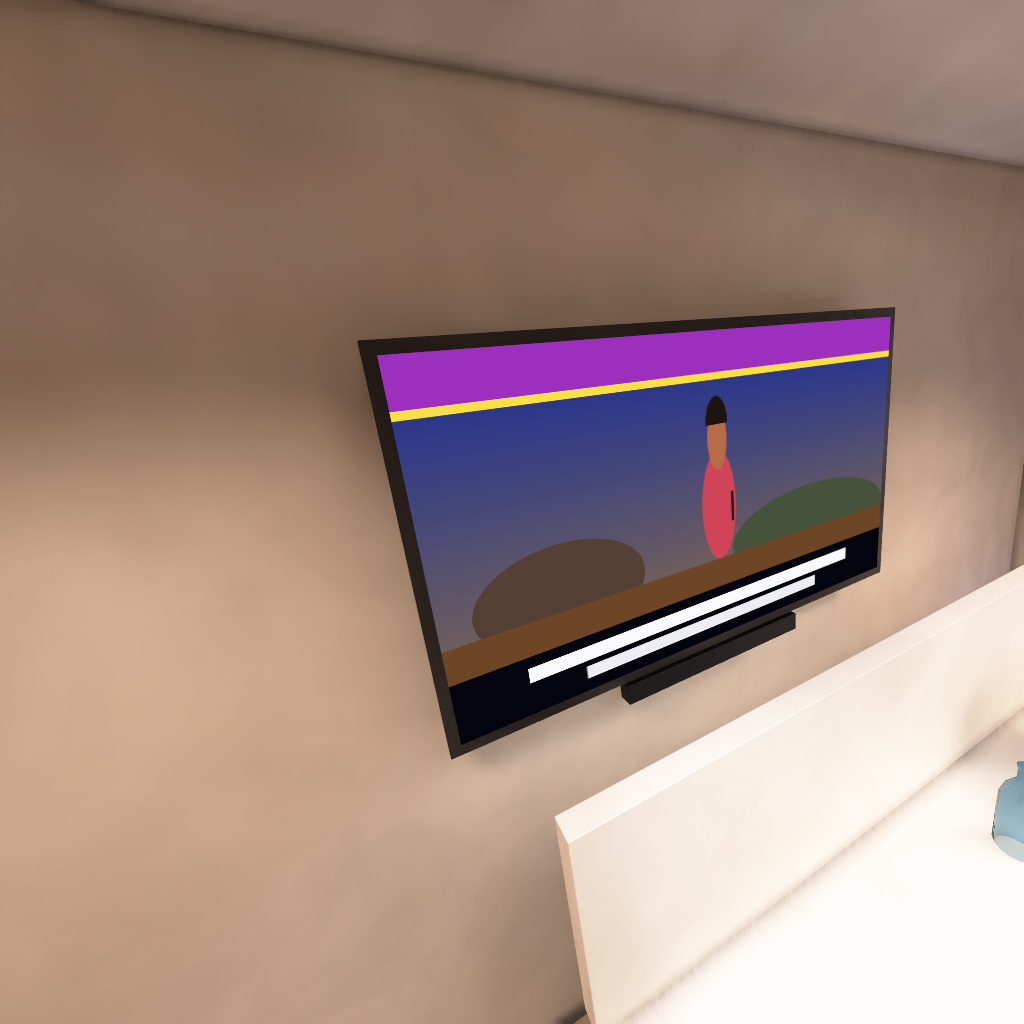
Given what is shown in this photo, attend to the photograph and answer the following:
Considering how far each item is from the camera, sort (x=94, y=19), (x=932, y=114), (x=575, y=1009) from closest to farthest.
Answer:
(x=94, y=19), (x=932, y=114), (x=575, y=1009)

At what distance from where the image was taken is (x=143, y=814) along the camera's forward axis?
0.796m

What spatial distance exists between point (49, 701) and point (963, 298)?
3243 millimetres

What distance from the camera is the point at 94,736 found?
0.746m

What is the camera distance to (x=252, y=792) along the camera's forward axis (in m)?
0.867

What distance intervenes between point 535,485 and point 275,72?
933 millimetres

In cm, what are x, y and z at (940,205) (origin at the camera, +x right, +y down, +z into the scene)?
(168.3, -120.4, 145.5)

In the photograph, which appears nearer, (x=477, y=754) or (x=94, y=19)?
(x=94, y=19)

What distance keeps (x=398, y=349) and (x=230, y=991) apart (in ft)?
5.205

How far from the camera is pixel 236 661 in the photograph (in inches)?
32.15

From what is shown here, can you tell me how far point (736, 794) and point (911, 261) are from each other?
2.019m

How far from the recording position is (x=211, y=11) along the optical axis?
0.641m

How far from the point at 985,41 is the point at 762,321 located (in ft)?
2.753

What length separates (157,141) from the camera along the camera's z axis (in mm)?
657

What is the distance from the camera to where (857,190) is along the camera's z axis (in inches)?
50.52

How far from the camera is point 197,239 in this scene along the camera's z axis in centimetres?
69.4

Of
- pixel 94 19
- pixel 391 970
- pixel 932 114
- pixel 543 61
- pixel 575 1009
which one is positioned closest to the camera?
pixel 94 19

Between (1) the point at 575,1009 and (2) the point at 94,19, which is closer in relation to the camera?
(2) the point at 94,19

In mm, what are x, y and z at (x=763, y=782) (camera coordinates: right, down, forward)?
(528, 568, 778)

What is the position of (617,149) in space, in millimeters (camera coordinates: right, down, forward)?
(273, -937, 958)

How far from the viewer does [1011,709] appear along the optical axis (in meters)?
1.212

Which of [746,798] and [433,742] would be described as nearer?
[746,798]

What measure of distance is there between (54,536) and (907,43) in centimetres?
220.0
